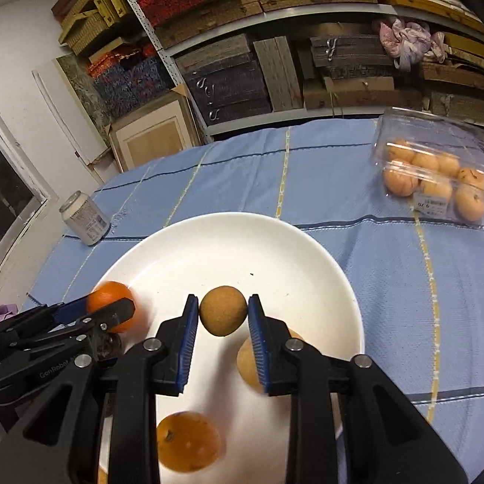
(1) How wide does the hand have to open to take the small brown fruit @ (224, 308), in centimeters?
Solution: 2.7 cm
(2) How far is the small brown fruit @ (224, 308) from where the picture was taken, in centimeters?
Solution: 11.4 cm
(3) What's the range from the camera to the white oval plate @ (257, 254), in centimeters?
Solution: 20.3 cm
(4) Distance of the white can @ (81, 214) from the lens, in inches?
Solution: 13.1 in
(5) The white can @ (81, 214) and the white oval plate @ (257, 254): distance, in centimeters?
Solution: 30.4 cm
